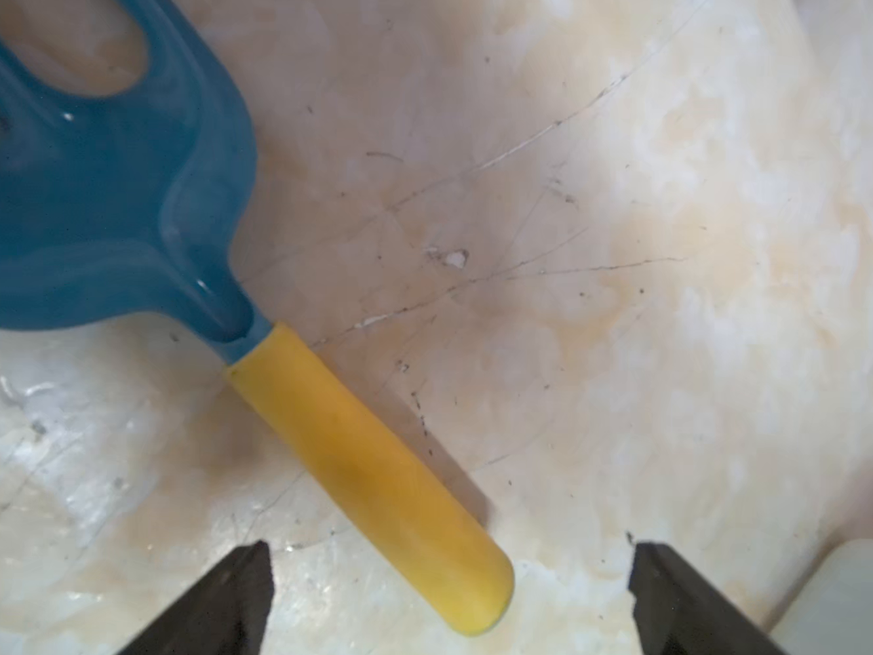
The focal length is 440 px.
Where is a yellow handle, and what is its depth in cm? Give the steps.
Location: (391, 496)
Edge pixels: (253, 349), (501, 613)
Apparent size = √((501 − 253)² + (613 − 349)²) = 362 px
Physical size ≈ 9.7 cm
Depth = focal length × physical size ÷ apparent size = 440 × 9.7 ÷ 362 = 11.8 cm
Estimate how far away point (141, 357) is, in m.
0.106
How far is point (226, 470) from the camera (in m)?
0.117
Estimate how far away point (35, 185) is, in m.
0.090
